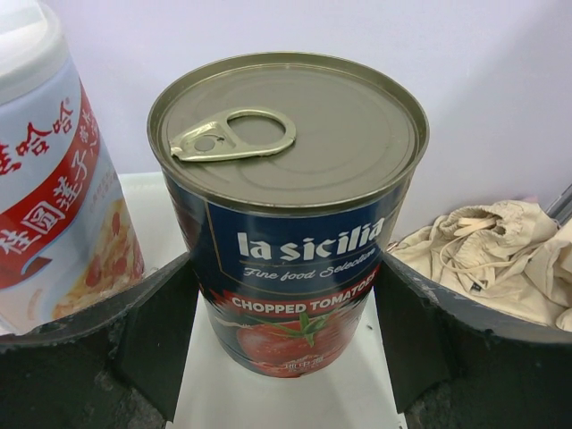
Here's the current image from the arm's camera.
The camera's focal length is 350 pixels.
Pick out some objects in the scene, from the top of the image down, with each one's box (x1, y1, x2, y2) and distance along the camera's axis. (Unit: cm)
- white red food can: [0, 1, 143, 334], 11.6 cm
- beige cloth bag: [391, 201, 572, 332], 54.3 cm

